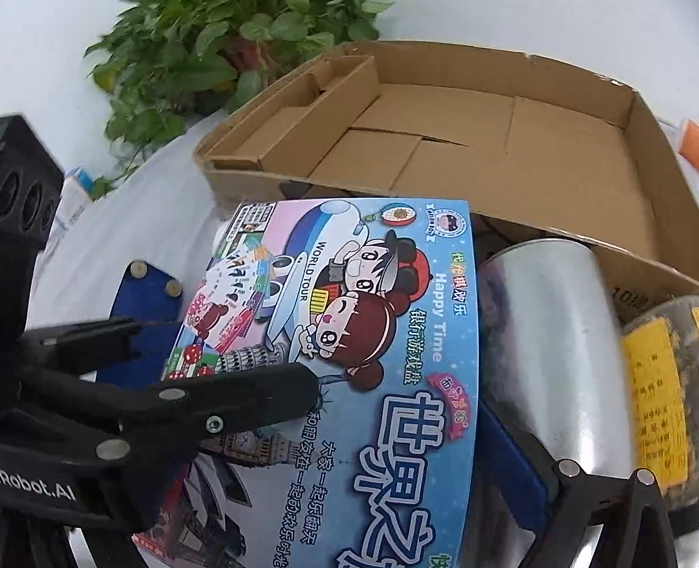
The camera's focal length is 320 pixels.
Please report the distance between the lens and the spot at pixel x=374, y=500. 78mm.
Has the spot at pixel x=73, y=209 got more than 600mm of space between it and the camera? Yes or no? No.
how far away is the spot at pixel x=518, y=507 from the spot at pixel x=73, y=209 590mm.
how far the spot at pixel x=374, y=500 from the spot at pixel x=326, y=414 32mm.
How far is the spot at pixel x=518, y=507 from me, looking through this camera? 65mm.
